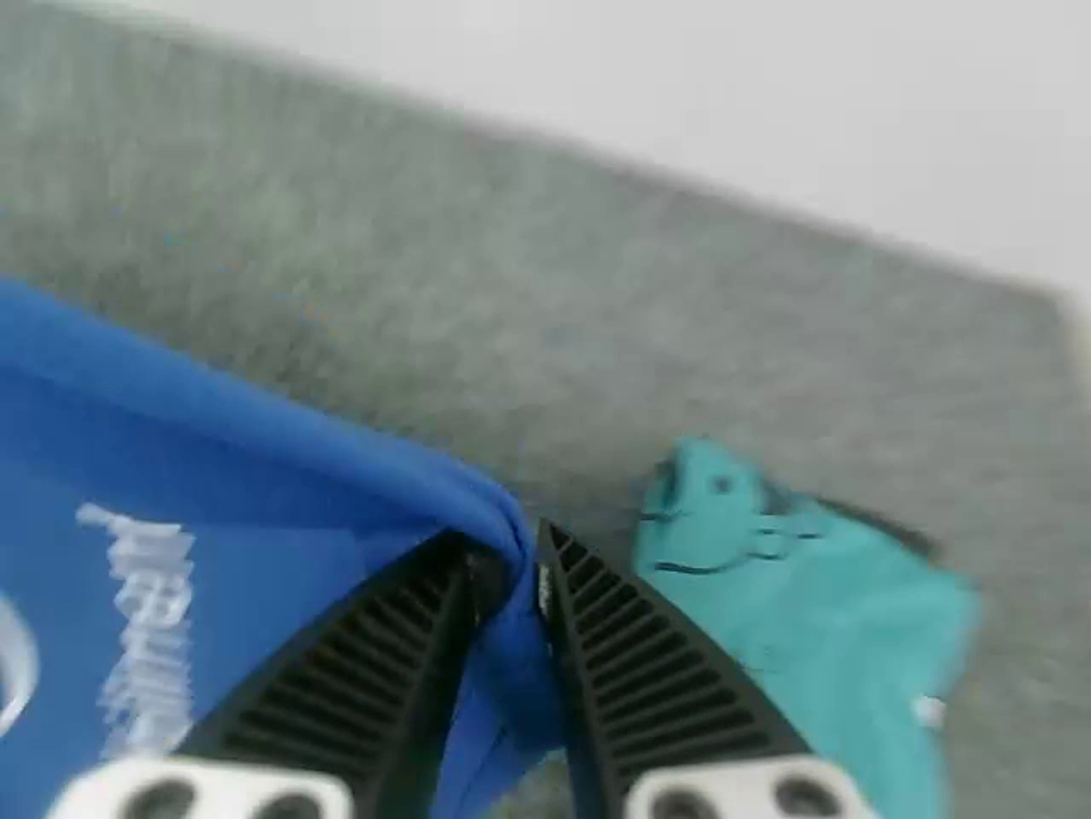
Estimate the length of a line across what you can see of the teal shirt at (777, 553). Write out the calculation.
True size ≈ 18.8 cm
Edge pixels: (674, 450), (941, 716)
Size in pixels = √((941 − 674)² + (716 − 450)²) = 377 px
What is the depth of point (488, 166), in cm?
46.1
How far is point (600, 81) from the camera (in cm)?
45.6
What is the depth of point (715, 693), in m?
0.090
